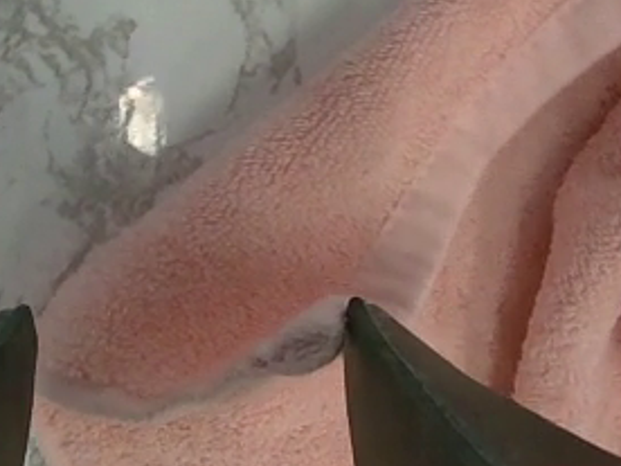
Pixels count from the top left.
> Depth estimate for point (23, 390), please. Tell me briefly.
Depth: 13.6 cm.
> distance from camera to point (93, 363)? Answer in a sentence.
The depth is 17.1 cm.
> Along the viewing direction, how far away is point (185, 248)? Answer in a sentence.
I'd say 17.3 cm.
> Depth to point (613, 446), please. Answer in a sentence.
Point (613, 446) sits about 22.3 cm away.
